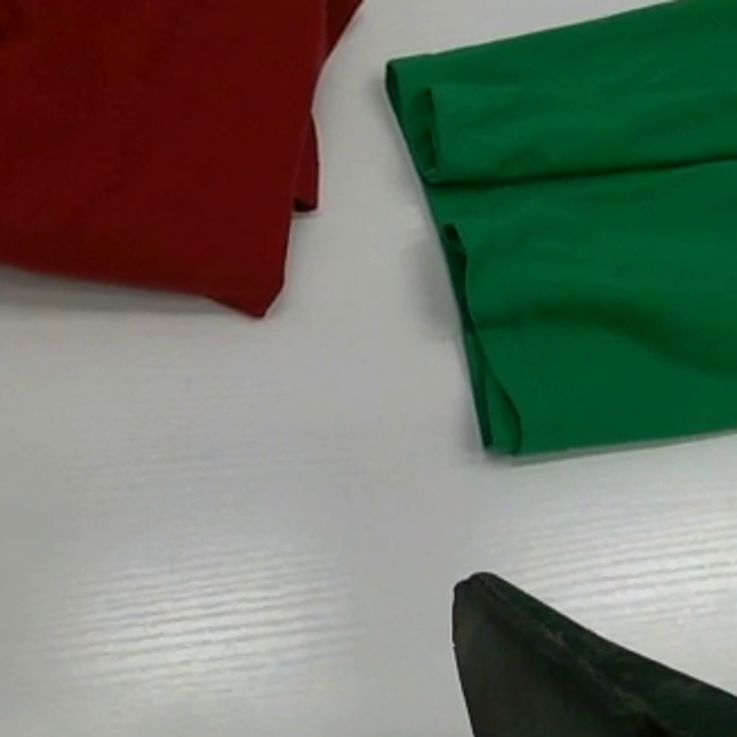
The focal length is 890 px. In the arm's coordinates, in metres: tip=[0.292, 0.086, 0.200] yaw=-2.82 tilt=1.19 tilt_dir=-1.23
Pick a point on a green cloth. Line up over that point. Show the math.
Green cloth: pixel (695, 197)
Where the gripper would land: (249, 682)
Gap right in the picture ~ 0.187 m
Gap up in the picture ~ 0.194 m
Picture right, in the arm's axes = (cos(yaw), sin(yaw)) = (cos(-2.82), sin(-2.82)) = (-0.949, -0.316)
Picture up, in the arm's axes = (-sin(yaw), cos(yaw)) = (0.316, -0.949)
Move = gap right * picture right + gap up * picture up = 0.187 * (-0.949, -0.316) + 0.194 * (0.316, -0.949) = (-0.116, -0.243) m
New position = tip + move = (0.292, 0.086) + (-0.116, -0.243) = (0.176, -0.157) m
Distance to move = sqrt((-0.116)**2 + (-0.243)**2) = 0.269 m
Already lined up (within 0.02 m)? 0.269 >= 0.02, so no
